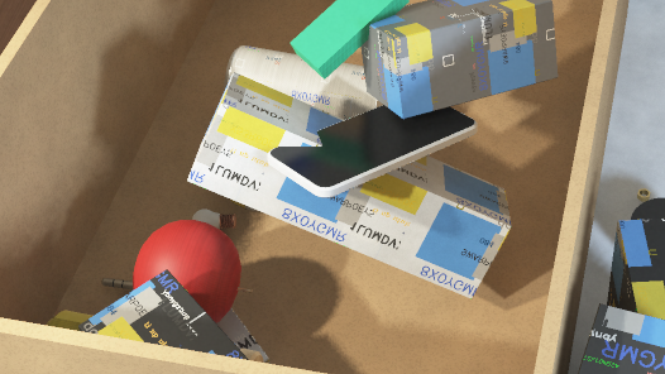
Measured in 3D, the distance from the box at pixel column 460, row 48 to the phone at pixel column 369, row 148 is 10.0 centimetres.
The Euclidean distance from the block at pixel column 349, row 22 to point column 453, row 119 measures 10.4 centimetres.
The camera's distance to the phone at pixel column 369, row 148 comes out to 91.0 centimetres.
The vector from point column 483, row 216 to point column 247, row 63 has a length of 26.0 centimetres.
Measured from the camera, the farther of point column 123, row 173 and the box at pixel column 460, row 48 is point column 123, row 173.
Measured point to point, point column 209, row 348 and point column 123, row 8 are 33.5 centimetres apart.
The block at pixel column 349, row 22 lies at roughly 94.7 centimetres from the camera.
